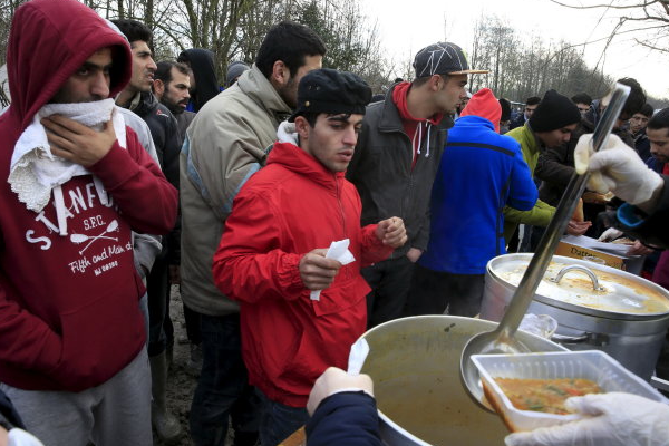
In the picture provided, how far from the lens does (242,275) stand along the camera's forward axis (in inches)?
65.5

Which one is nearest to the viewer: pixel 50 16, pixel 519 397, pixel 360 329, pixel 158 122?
pixel 519 397

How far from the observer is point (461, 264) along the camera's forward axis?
3476 mm

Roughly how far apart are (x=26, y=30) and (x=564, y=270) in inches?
84.4

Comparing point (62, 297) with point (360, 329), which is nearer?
point (62, 297)

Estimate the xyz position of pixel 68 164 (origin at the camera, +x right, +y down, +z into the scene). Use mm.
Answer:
(-955, -210, 1541)

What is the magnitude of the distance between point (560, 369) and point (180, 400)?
2928 millimetres

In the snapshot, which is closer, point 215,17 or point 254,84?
point 254,84

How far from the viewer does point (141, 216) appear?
174 cm

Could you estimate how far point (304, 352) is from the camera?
1.72m

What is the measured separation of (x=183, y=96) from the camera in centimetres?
410

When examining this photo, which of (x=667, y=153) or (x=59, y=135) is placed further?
(x=667, y=153)

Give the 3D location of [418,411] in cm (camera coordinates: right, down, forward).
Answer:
(30, 68, 156)

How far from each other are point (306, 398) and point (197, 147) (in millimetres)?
1372

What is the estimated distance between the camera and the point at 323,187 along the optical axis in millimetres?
1960

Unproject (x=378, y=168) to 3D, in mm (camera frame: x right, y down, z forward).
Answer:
(307, -377, 3060)

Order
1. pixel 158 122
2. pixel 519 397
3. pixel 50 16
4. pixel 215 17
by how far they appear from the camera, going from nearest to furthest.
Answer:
1. pixel 519 397
2. pixel 50 16
3. pixel 158 122
4. pixel 215 17

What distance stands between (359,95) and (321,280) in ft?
3.01

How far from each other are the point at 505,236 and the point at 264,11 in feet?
36.9

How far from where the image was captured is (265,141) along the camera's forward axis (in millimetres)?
2402

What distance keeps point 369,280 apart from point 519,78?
4958cm

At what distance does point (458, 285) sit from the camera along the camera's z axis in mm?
3608

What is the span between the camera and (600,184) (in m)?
1.24
